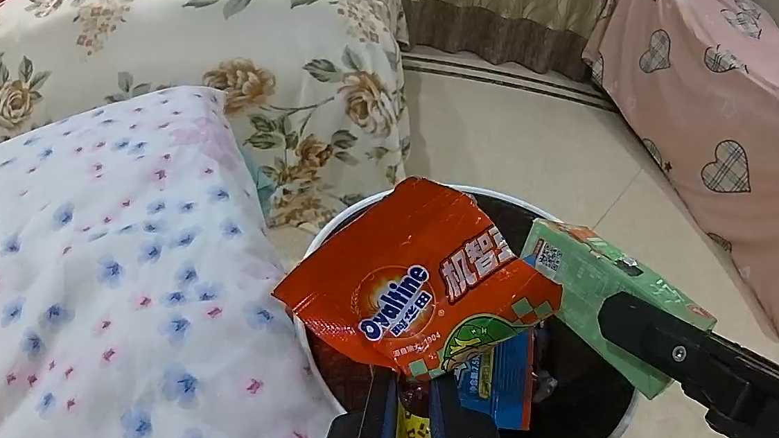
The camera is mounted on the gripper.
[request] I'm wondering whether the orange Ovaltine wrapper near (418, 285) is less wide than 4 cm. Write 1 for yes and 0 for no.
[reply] 0
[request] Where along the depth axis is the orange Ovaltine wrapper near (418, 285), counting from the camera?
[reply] ~4.1 in
